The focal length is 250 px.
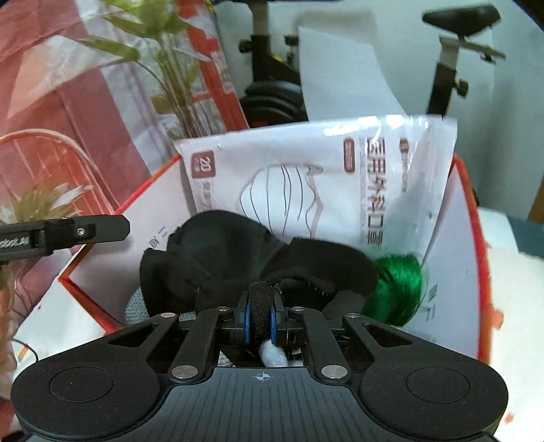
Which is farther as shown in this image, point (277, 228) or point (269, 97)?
point (269, 97)

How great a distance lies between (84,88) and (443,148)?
0.579 metres

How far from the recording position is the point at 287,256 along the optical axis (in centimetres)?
20.3

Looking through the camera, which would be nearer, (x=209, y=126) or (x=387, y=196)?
(x=387, y=196)

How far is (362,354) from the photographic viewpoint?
7.2 centimetres

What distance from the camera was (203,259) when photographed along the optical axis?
0.761 ft

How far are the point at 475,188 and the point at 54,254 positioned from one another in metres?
1.432

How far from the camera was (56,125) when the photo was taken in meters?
0.328

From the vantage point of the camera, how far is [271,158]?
22.5 cm

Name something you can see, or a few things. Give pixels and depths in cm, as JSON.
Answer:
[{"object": "shiny green tuft", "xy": [398, 286], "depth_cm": 17.8}, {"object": "open red-rimmed cardboard box", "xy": [471, 211], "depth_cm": 12.2}]

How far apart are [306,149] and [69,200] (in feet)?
1.523

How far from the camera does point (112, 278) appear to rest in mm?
222

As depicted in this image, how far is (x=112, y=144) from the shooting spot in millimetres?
452

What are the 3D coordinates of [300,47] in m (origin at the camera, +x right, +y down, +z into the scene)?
(0.118, -0.570, 0.601)

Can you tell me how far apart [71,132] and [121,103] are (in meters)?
0.132

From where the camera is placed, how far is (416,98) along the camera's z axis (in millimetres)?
699

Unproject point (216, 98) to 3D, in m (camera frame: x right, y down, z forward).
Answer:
(-0.131, -0.406, 0.653)

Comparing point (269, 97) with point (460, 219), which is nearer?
point (460, 219)
